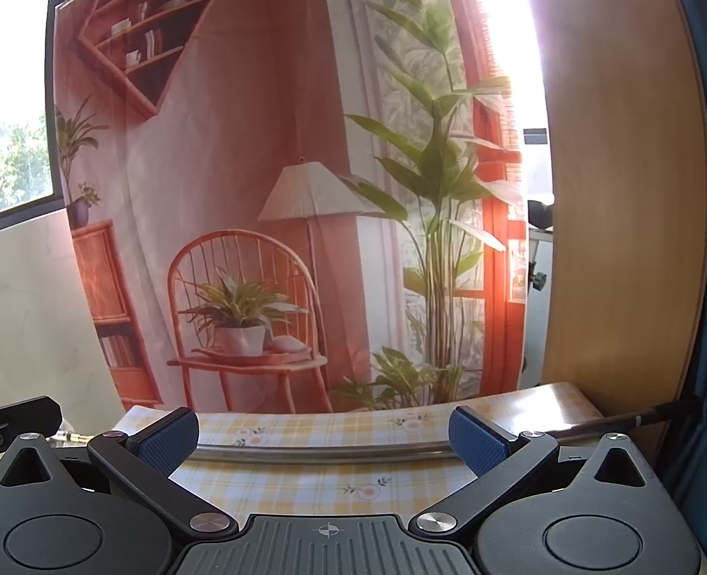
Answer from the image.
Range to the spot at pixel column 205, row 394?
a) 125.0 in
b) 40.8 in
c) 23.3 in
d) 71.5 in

b

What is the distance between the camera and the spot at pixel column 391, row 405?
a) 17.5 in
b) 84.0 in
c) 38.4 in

c

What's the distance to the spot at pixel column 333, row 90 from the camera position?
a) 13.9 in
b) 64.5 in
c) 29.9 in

c

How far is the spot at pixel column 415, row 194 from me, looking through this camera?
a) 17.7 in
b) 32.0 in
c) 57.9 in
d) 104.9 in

b

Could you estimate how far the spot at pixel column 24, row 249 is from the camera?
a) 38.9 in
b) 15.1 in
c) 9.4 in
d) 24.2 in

a

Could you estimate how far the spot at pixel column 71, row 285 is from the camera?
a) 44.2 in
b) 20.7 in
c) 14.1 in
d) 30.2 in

a

